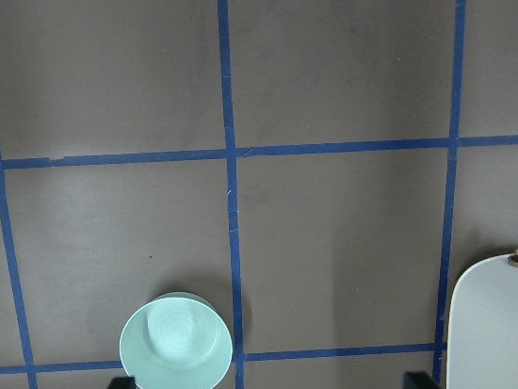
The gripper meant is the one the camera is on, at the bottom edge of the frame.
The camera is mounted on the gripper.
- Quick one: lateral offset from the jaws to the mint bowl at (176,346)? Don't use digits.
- three inches to the left
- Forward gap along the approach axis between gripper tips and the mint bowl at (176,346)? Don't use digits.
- thirteen inches
